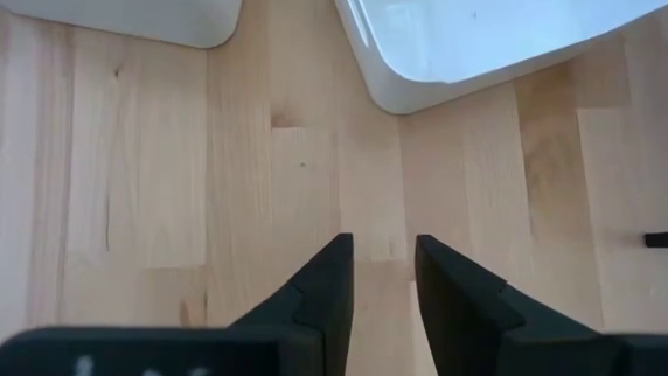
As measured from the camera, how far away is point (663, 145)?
28.3 cm

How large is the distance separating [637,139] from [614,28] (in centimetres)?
10.4

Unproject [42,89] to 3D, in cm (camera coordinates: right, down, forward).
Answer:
(-20.6, -7.0, 27.4)

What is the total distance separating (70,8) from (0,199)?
137 mm

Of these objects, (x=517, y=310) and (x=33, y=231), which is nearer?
(x=517, y=310)

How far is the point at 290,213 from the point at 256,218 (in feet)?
0.078

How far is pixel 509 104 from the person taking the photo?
11.20 inches

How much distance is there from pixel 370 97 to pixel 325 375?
243mm

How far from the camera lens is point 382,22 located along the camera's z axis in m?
0.289

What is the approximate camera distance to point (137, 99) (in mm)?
275

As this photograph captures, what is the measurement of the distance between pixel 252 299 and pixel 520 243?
193 millimetres

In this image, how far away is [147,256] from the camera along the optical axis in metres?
0.259

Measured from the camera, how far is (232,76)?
280mm

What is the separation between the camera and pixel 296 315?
62 mm

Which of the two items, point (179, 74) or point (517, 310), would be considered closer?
point (517, 310)

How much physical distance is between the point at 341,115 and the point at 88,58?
0.187m

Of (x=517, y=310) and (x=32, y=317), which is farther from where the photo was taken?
(x=32, y=317)

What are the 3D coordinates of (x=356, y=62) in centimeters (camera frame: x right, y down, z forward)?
(1.7, -9.4, 28.5)

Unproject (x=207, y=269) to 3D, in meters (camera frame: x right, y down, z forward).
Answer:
(-0.086, 0.055, 0.259)

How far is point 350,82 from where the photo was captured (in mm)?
283

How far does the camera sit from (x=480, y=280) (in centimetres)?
7.4
